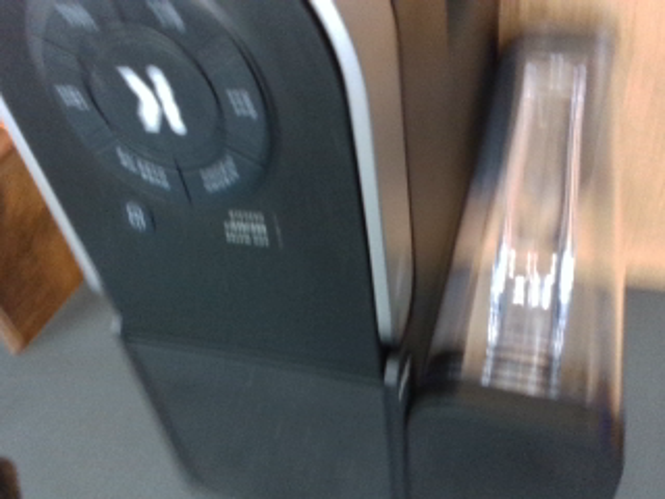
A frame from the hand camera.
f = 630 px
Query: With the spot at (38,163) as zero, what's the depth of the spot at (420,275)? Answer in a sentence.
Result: The camera's distance to the spot at (420,275) is greater than its distance to the spot at (38,163) by 3.8 cm.
